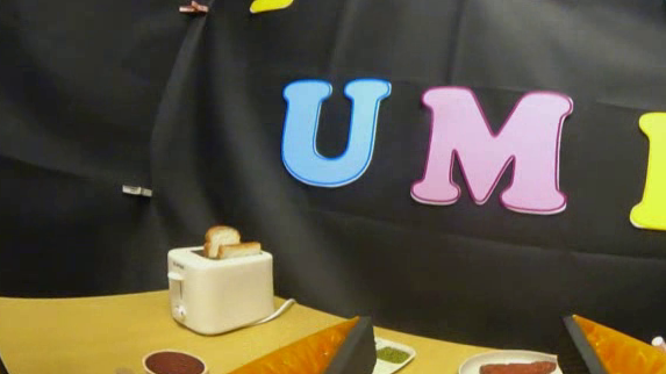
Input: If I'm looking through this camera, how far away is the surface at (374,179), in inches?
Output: 35.7 in from the camera.
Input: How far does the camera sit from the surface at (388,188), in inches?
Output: Approximately 34.9 in.
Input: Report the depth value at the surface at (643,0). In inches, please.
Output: About 23.0 in.
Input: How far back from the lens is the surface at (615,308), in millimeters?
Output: Roughly 596 mm.
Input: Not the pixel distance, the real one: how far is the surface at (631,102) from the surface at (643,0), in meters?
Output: Looks like 0.341 m.
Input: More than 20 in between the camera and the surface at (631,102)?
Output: yes
